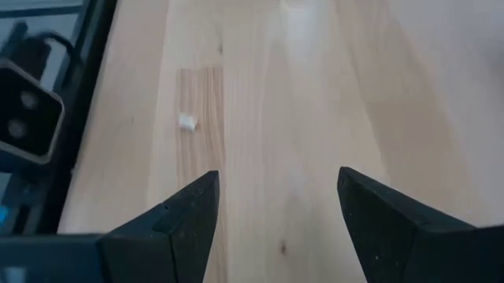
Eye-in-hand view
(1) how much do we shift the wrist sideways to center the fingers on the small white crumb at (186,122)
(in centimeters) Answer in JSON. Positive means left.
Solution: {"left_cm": 5.4}
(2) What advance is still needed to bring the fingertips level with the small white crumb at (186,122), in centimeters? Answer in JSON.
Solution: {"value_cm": 6.6}
